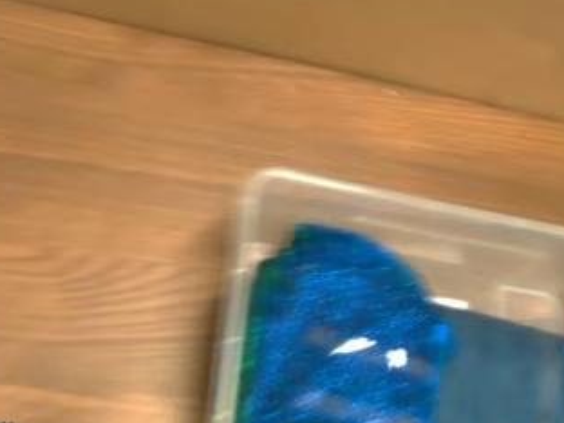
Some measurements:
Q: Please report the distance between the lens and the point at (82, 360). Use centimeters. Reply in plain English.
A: The depth is 50.3cm.
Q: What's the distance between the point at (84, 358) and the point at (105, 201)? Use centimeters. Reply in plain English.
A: Roughly 14.8cm.
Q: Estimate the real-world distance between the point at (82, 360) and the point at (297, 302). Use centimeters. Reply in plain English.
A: Close to 21.0cm.
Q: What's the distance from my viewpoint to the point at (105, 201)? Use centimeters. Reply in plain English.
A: 56.2cm from the camera.
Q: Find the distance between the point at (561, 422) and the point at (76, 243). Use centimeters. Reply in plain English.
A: Just about 46.5cm.
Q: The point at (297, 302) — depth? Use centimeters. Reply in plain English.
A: Its depth is about 42.2cm.
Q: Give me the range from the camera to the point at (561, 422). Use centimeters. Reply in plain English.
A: It's 50.2cm away.
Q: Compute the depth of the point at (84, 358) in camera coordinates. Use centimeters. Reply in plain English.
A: The point at (84, 358) sits about 50.3cm away.
